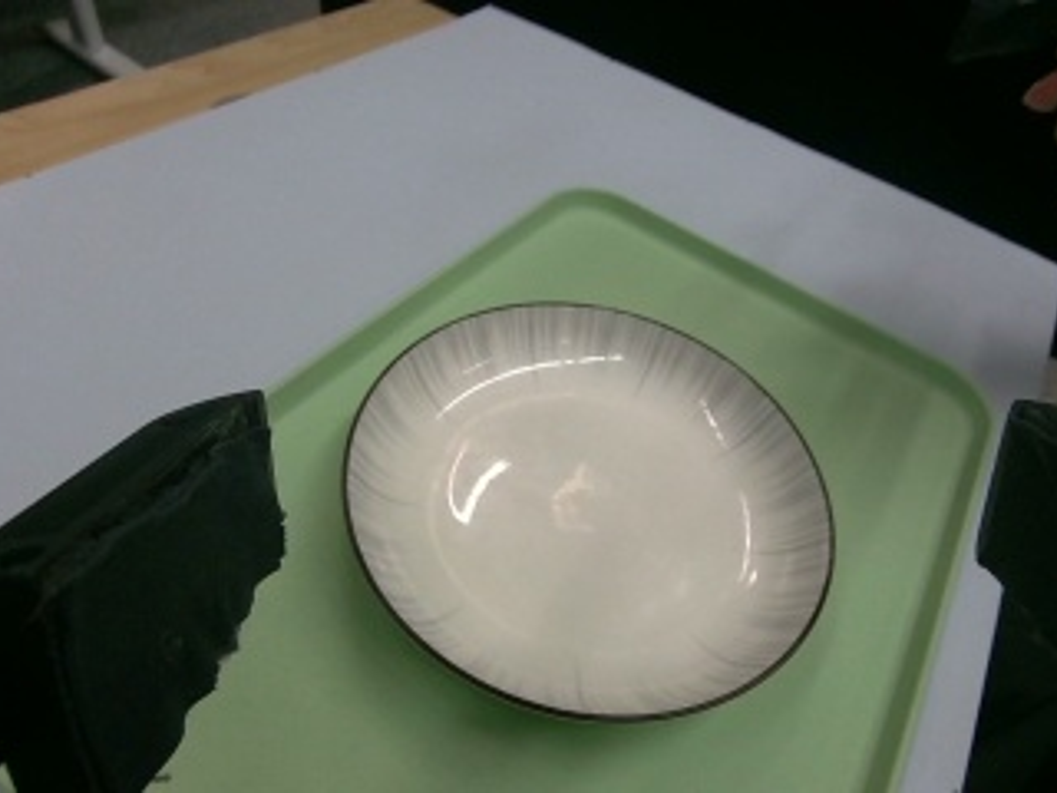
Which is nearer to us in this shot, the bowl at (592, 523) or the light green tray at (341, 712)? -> the light green tray
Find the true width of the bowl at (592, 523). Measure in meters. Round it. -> about 0.18 m
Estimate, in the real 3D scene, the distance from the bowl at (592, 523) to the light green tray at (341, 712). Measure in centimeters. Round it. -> about 11 cm
